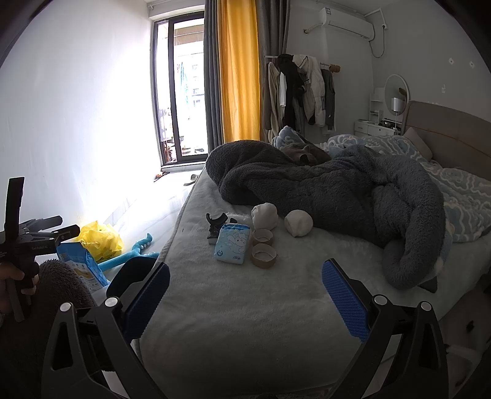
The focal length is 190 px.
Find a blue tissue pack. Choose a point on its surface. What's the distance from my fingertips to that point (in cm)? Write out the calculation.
Where the fingertips would meet: at (247, 259), depth ≈ 12.9 cm
Blue tissue pack: at (230, 247), depth ≈ 33.9 cm
Ahead = object depth - fingertip depth = 33.9 - 12.9 = 21.0 cm
Right of the fingertips ≈ -2.8 cm
Down from the fingertips ≈ 3.7 cm
Total distance = √(ahead² + right² + down²) = √(21.0² + (-2.8)² + 3.7²) = 21.5 cm
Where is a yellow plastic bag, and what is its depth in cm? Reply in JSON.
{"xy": [99, 238], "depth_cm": 88.8}
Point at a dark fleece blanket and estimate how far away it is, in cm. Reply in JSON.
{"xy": [384, 200], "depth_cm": 33.6}
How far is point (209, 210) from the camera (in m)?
0.532
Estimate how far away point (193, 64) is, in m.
1.893
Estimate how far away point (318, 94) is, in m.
1.694
